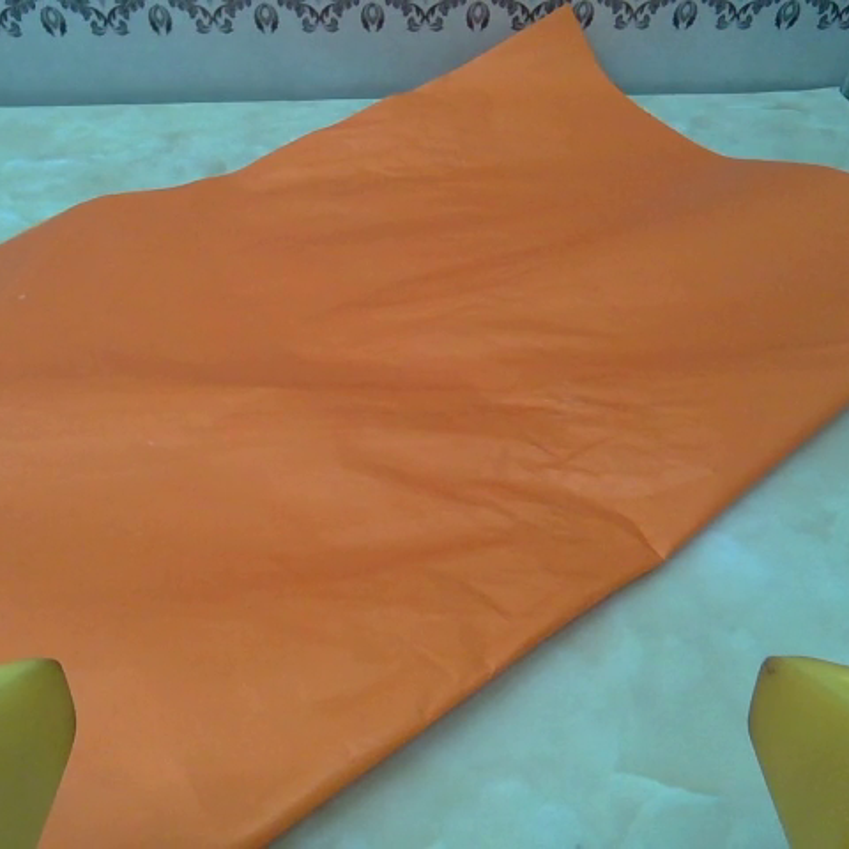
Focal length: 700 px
Q1. What is the current distance between the fingertips and the paper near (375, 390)?
A) 6.4 inches B) 4.2 inches
A1. A

